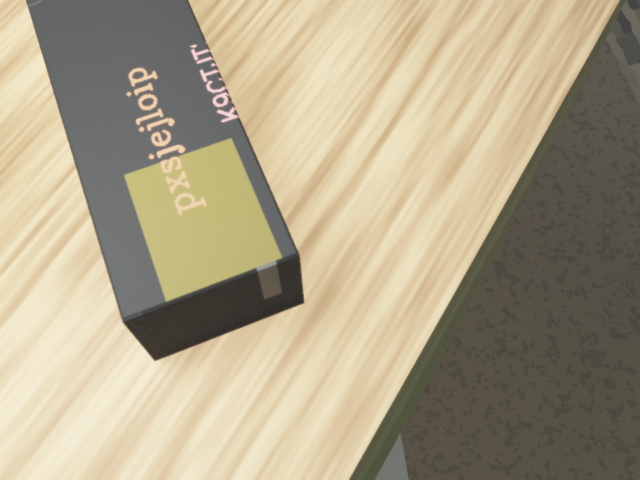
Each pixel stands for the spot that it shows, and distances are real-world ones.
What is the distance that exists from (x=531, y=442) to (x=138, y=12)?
0.77 meters

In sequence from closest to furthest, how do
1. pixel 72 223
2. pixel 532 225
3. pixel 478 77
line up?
pixel 72 223 → pixel 478 77 → pixel 532 225

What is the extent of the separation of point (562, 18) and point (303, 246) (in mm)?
144

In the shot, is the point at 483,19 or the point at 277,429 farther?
the point at 483,19

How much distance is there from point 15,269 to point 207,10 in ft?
0.42

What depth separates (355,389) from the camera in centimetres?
21.6

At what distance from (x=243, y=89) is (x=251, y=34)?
0.03m

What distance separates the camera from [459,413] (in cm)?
86.9

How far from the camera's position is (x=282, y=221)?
197mm

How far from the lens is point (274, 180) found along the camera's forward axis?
0.25 meters

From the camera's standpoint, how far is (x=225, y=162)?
0.21 m

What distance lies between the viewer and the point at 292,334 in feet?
0.73

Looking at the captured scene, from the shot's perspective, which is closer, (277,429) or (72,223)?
(277,429)

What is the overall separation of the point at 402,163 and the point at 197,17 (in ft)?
0.35

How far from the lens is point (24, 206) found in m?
0.25

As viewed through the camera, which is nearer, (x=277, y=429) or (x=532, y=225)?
(x=277, y=429)

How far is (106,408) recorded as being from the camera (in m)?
0.21

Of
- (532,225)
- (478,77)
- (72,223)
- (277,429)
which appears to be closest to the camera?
(277,429)

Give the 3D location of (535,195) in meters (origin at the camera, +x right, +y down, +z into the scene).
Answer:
(0.310, -0.064, 1.002)

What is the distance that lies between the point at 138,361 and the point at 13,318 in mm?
45

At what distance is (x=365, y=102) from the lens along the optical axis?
10.37 inches

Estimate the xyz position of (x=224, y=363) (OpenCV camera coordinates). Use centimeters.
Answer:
(-3.0, 3.9, 22.0)

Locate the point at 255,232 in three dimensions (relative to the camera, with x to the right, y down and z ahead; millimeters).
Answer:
(-18, -2, 196)
